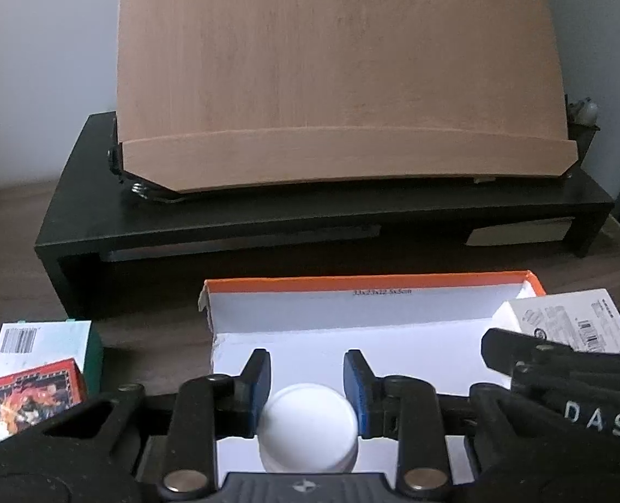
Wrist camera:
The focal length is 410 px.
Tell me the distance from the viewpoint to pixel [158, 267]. 31.3 cm
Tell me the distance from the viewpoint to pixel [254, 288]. 24.6 cm
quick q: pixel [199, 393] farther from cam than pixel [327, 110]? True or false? False
